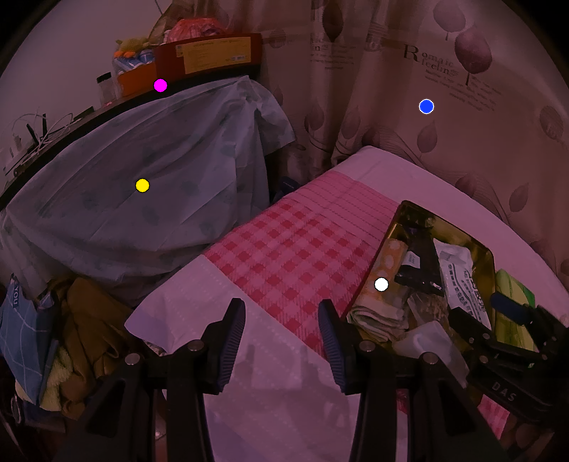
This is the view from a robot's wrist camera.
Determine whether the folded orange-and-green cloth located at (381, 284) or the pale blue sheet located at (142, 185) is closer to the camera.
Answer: the folded orange-and-green cloth
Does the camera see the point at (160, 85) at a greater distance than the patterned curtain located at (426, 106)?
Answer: yes
